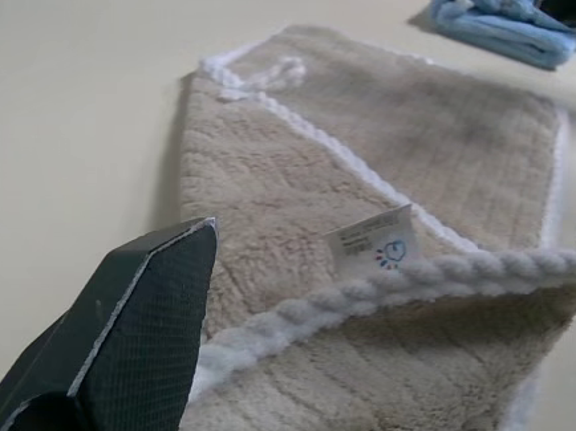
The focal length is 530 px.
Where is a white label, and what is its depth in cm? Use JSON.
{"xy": [373, 246], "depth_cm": 15.6}
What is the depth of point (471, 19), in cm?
49.3
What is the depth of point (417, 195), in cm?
24.4
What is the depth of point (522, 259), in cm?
14.1
